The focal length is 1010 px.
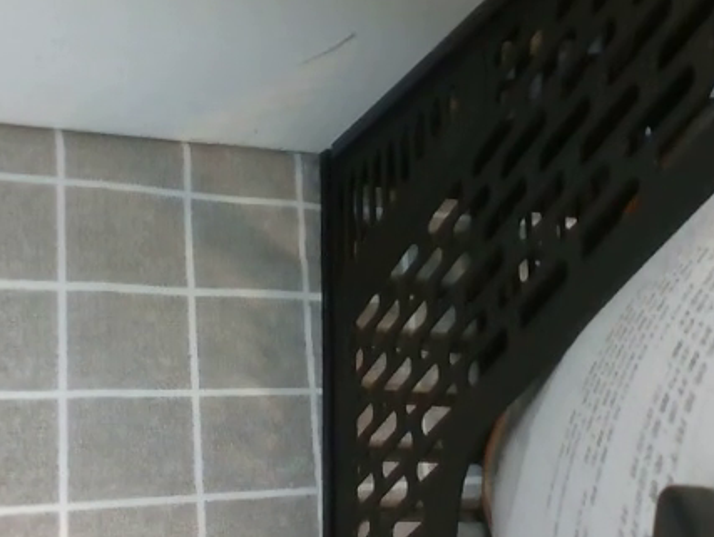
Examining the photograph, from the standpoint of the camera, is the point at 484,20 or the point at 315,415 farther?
the point at 315,415

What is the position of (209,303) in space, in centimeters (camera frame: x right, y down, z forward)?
(-6.3, 1.5, 43.7)

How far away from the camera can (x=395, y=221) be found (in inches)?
15.31

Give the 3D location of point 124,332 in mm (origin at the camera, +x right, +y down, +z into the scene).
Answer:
(-95, 26, 416)

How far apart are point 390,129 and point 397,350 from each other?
9.0cm

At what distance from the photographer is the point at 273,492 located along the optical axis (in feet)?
1.385

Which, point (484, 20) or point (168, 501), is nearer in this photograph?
point (484, 20)

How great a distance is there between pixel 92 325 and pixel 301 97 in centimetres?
12.4

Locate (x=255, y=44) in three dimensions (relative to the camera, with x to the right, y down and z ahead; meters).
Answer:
(-0.036, -0.079, 0.359)

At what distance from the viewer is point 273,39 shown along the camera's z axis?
357mm

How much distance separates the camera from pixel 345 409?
1.351ft

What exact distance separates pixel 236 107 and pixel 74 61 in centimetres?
7.0

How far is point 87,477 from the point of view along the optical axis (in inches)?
15.39

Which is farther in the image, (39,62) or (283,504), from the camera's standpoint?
(283,504)

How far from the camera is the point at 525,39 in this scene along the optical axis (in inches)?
12.60

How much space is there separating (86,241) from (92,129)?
1.80 inches

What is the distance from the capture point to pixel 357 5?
0.341 meters

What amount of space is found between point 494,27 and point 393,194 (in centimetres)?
8.1

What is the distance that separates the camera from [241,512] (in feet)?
1.355

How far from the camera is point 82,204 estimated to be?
425mm

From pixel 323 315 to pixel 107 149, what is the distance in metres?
0.116
